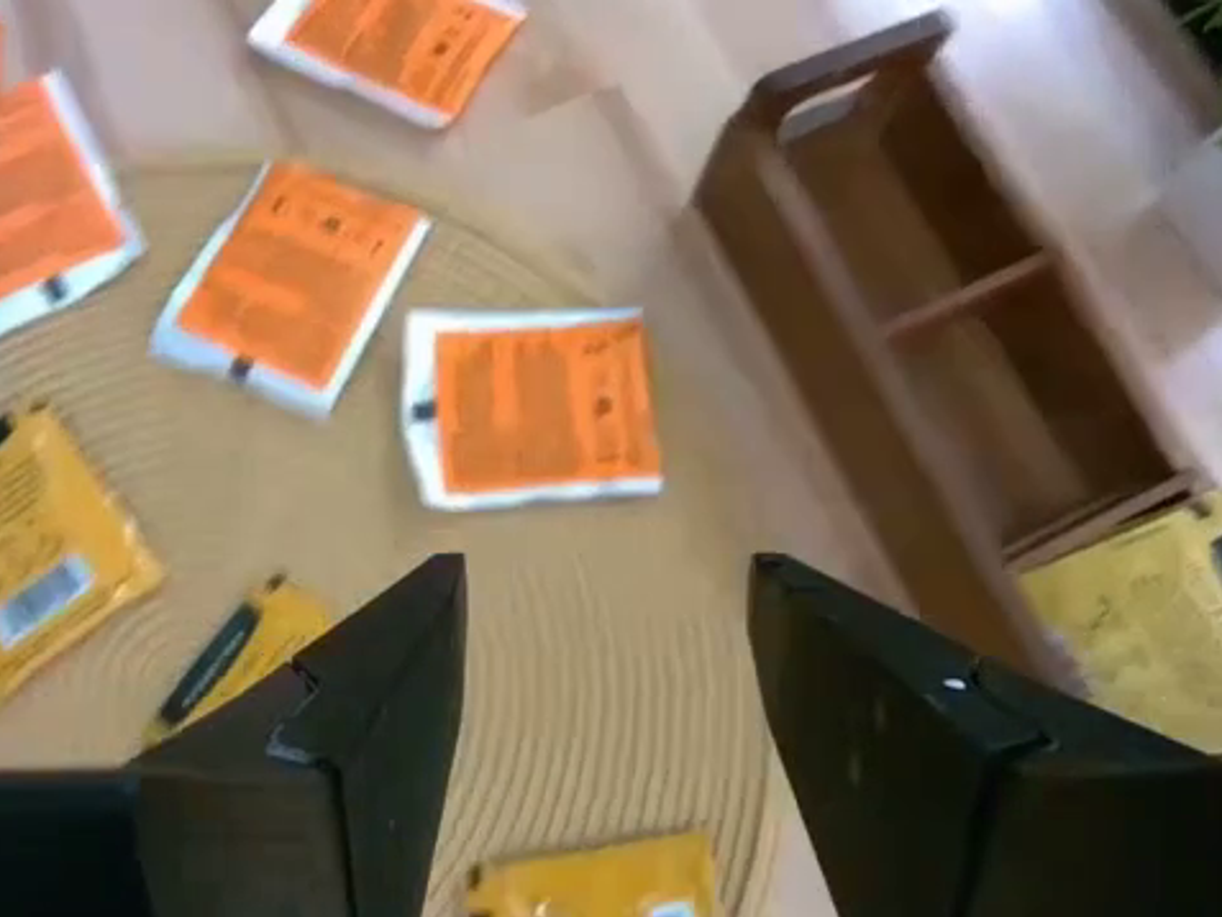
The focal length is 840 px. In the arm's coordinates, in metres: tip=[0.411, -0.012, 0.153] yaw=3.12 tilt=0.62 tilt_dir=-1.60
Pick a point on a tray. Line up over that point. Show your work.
Tray: at (985, 334)
Going straight down, the gripper lands at: (574, 650)
Error right in the image ≈ 0.146 m
Error up in the image ≈ 0.109 m
Image right, in the arm's axes = (cos(yaw), sin(yaw)) = (cos(3.12), sin(3.12)) = (-1.000, 0.022)
Image up, in the arm's axes = (-sin(yaw), cos(yaw)) = (-0.022, -1.000)
Move = error right × image right + error up × image up = 0.146 × (-1.000, 0.022) + 0.109 × (-0.022, -1.000) = (-0.148, -0.106) m
Target = tip + move = (0.411, -0.012) + (-0.148, -0.106) = (0.263, -0.118) m
Length of the move = √((-0.148)² + (-0.106)²) = 0.182 m
Lined up already (within 0.02 m)? 0.182 ≥ 0.02, so no
